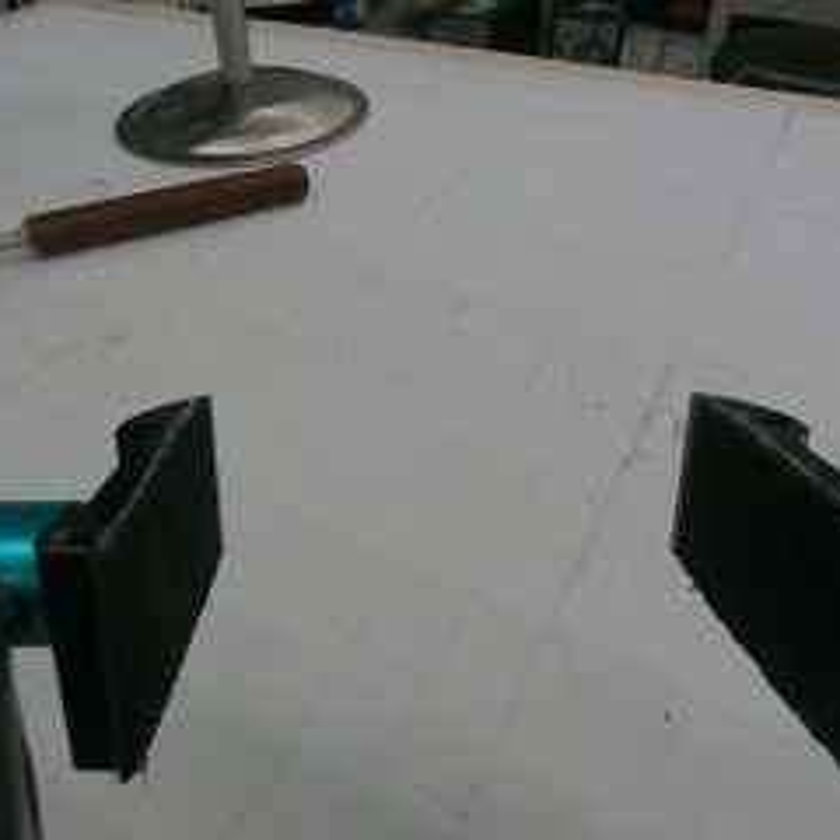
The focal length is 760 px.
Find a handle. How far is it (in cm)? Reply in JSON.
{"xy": [155, 211], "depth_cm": 33.7}
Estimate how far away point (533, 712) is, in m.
0.171
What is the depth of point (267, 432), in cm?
24.2
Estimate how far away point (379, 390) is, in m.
0.256
